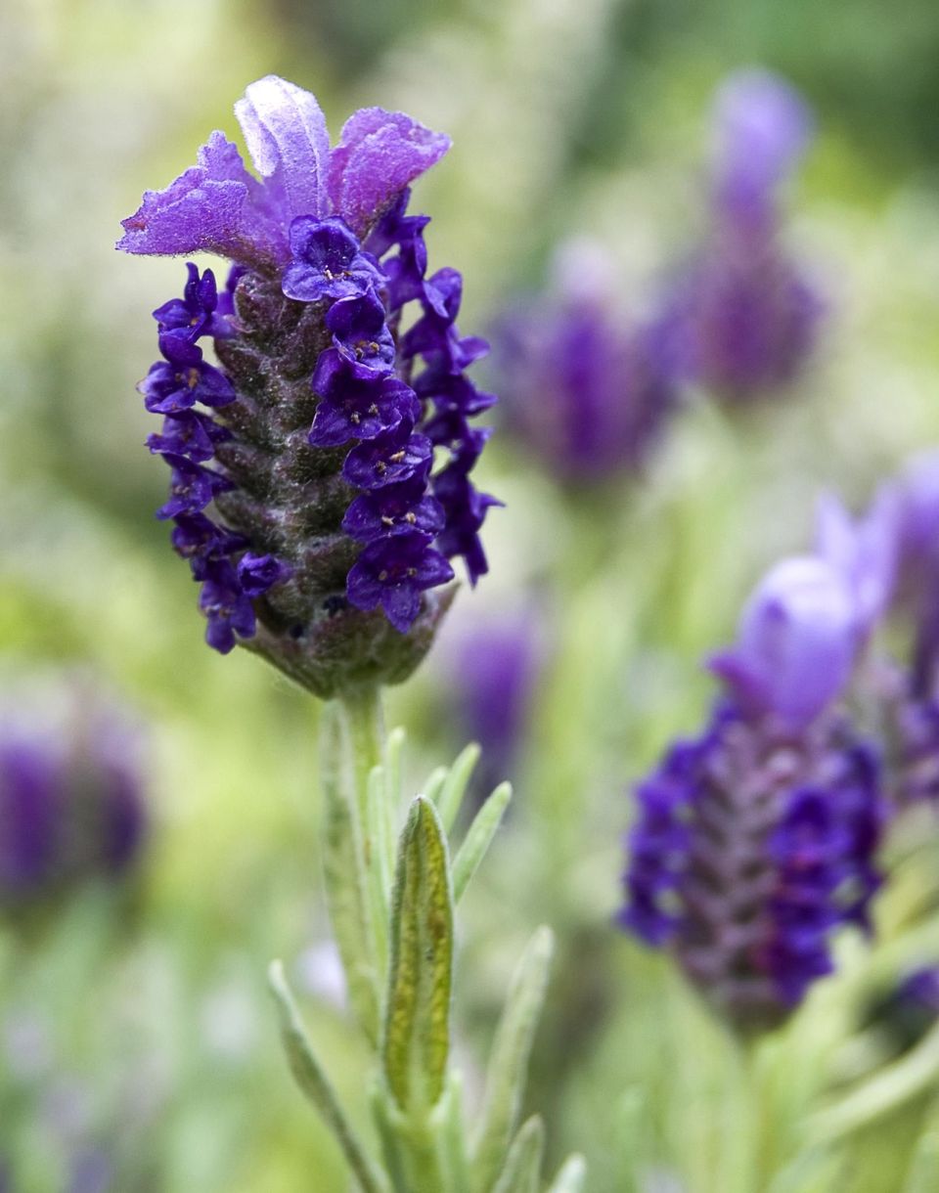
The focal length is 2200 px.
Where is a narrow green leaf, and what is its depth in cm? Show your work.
Location: (347, 882)
Endpoints: (326, 708), (374, 1044)
Size in pixels = √((374 - 326)² + (1044 - 708)²) = 339 px
Actual size ≈ 2.4 cm
Distance = focal length · actual size / size in pixels = 2200 · 2.4 / 339 = 15.6 cm
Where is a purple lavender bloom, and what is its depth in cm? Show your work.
Location: (314, 391)
Endpoints: (281, 81), (337, 687)
Size in pixels = √((337 - 281)² + (687 - 81)²) = 609 px
Actual size ≈ 3.9 cm
Distance = focal length · actual size / size in pixels = 2200 · 3.9 / 609 = 14.1 cm
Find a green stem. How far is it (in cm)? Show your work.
Location: (364, 809)
Endpoints: (357, 687), (383, 986)
Size in pixels = √((383 - 357)² + (986 - 687)²) = 300 px
Actual size ≈ 2.1 cm
Distance = focal length · actual size / size in pixels = 2200 · 2.1 / 300 = 15.4 cm
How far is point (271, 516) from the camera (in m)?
0.143
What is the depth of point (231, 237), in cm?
14.1
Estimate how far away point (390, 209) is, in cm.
14.6
